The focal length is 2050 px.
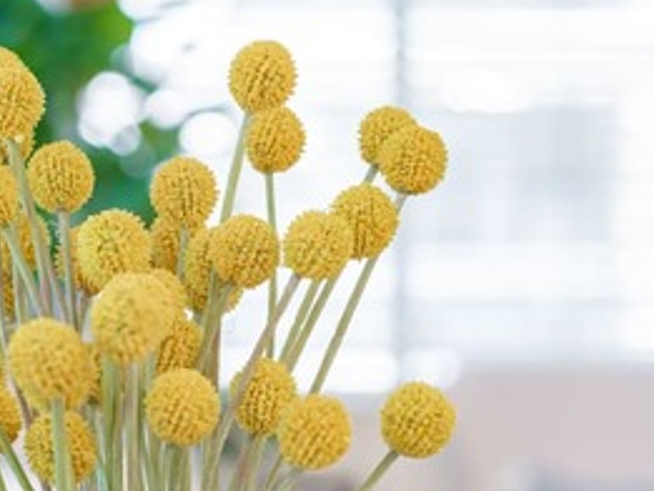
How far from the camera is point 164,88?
4562 mm

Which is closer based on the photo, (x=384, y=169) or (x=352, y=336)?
(x=384, y=169)

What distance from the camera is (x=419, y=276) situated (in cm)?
494

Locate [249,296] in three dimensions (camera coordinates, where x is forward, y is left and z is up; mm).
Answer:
(5392, 203, -135)

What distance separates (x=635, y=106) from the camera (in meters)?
4.94

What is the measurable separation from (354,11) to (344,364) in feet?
2.80

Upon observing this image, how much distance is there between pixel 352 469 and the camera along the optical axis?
492 centimetres

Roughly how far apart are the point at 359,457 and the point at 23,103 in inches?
156

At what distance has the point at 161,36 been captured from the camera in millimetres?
4910

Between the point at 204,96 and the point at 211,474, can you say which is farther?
the point at 204,96

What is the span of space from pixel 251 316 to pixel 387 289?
0.41 metres

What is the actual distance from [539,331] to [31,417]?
13.0ft

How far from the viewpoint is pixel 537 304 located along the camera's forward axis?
194 inches

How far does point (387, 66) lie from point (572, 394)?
0.92 metres

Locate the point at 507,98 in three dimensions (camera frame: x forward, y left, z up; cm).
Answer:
(496, -44, 35)

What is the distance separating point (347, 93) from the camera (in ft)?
16.2

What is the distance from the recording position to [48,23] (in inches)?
173

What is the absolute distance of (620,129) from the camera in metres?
4.94

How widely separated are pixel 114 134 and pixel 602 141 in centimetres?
121

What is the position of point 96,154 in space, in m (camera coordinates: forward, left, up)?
(4.35, 0.48, 0.19)

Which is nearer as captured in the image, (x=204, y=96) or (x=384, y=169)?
(x=384, y=169)
